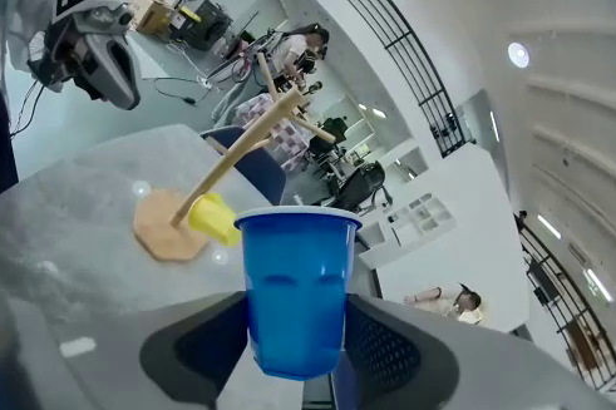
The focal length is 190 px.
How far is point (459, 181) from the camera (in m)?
3.395
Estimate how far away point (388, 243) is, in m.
3.324
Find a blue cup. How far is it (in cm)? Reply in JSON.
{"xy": [296, 250], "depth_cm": 8.1}
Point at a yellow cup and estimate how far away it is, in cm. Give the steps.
Pixel: (211, 216)
Edges: (209, 235), (225, 204)
Apparent size = sqrt((225 - 209)**2 + (235 - 204)**2) = 35 px
True size ~ 5.6 cm
Distance = focal length * true size / apparent size = 190 * 5.6 / 35 = 30.4 cm
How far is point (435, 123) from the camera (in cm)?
402.9
